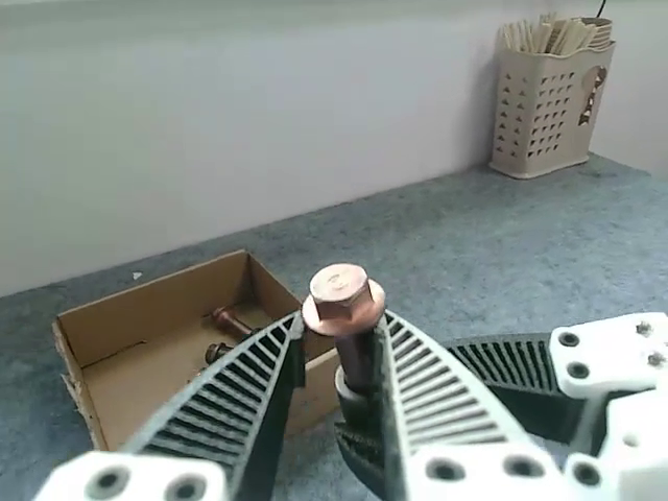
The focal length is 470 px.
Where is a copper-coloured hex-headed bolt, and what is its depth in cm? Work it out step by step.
Pixel: (339, 293)
Edge pixels: (304, 320), (371, 331)
Span in pixels = sqrt((371 - 304)**2 + (331 - 320)**2) = 68 px
Real span ~ 1.7 cm
Distance from the camera = focal length * real span / span in pixels = 470 * 1.7 / 68 = 11.8 cm
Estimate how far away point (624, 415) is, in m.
0.108
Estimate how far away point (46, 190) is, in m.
0.425
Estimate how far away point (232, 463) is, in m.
0.076
